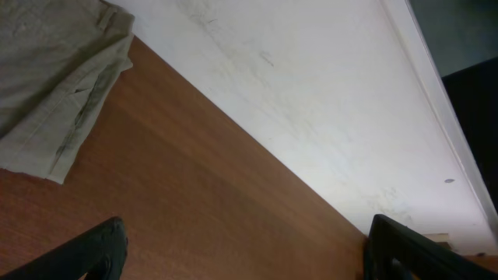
- lateral correction for the fabric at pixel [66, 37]: left
- gripper-frame up/down to the fabric (millimetres; positive means up): 48
- approach-axis distance from the fingertips to the fabric (millimetres): 304
